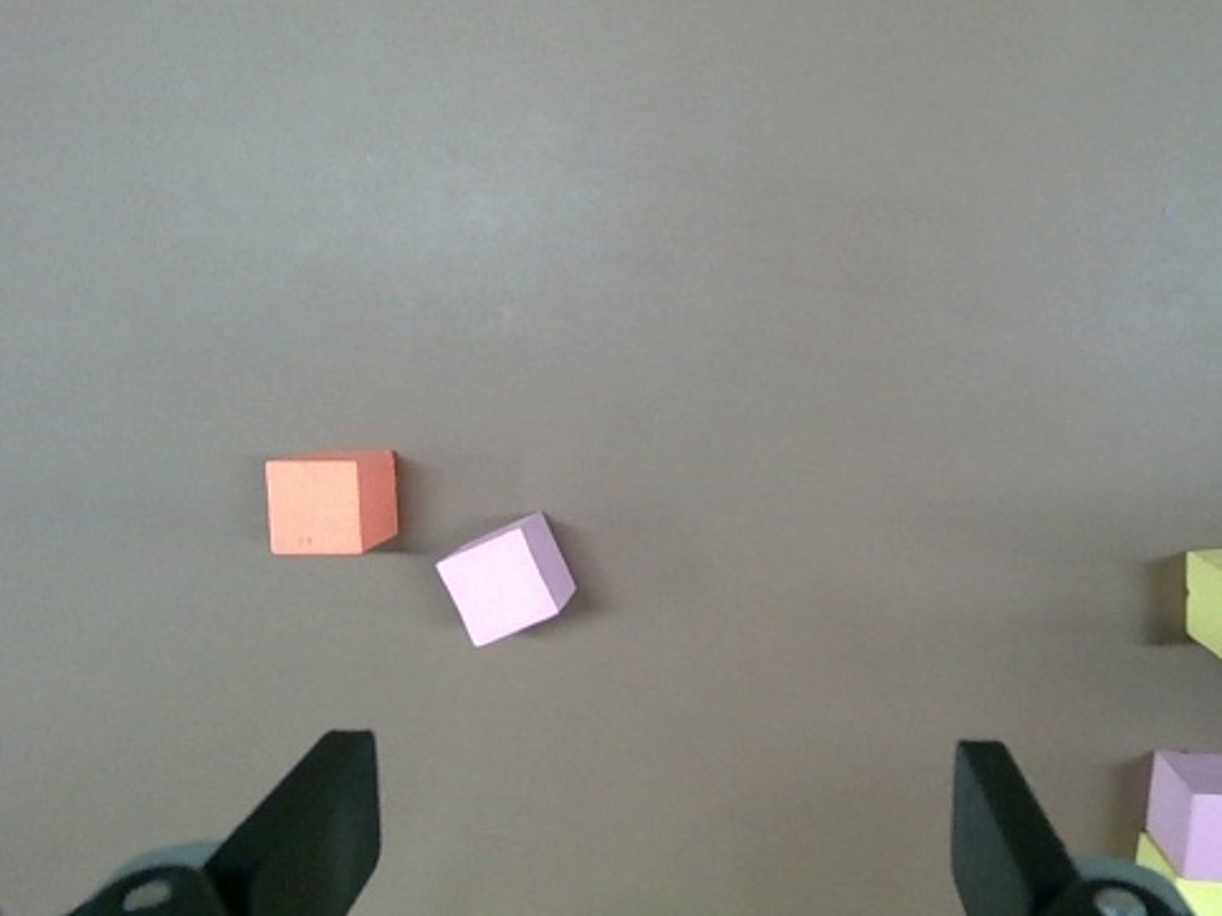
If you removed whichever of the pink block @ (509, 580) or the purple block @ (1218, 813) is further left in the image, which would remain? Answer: The purple block.
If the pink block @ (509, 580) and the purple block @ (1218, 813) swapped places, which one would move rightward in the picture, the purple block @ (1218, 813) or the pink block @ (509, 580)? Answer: The pink block.
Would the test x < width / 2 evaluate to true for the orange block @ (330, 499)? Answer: Yes.
